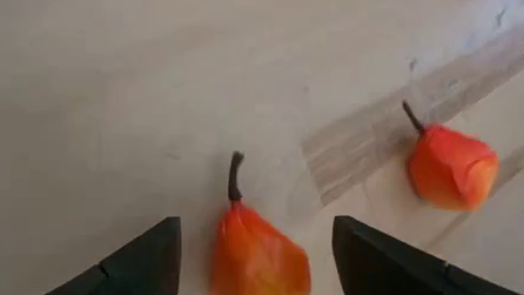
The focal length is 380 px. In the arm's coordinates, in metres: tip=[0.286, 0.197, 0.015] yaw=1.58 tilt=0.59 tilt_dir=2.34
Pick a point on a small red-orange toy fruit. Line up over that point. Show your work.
Small red-orange toy fruit: at (260, 275)
Spot straight below the gripper: (256, 231)
Error right in the picture ≈ -0.002 m
Error up in the picture ≈ -0.012 m
Picture right, in the arm's axes = (cos(yaw), sin(yaw)) = (cos(1.58), sin(1.58)) = (-0.009, 1.000)
Picture up, in the arm's axes = (-sin(yaw), cos(yaw)) = (-1.000, -0.009)
Move = error right × picture right + error up × picture up = -0.002 × (-0.009, 1.000) + (-0.012) × (-1.000, -0.009) = (0.012, -0.002) m
Goal = tip + move = (0.286, 0.197) + (0.012, -0.002) = (0.298, 0.195) m
Length of the move = √(0.012² + (-0.002)²) = 0.012 m
Lined up to begin with (within 0.02 m)? 0.012 < 0.02, so yes
